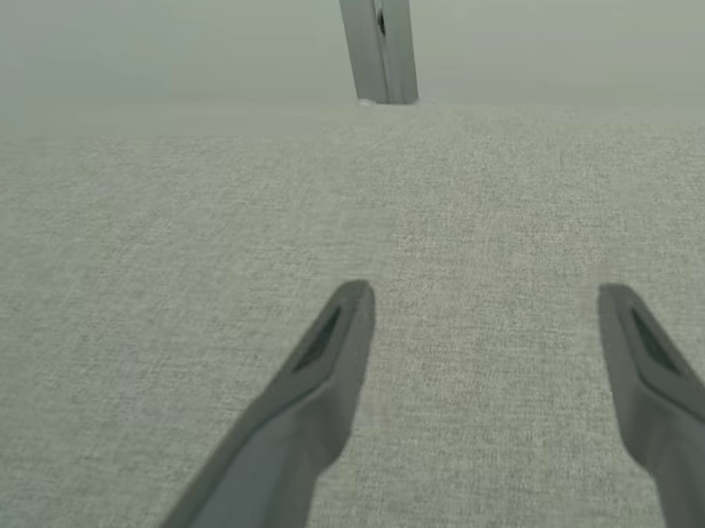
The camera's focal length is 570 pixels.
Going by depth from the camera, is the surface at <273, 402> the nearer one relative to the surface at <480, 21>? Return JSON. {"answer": true}
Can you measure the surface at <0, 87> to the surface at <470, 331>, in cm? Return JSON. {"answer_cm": 84.7}
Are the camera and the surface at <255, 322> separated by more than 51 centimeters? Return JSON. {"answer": false}
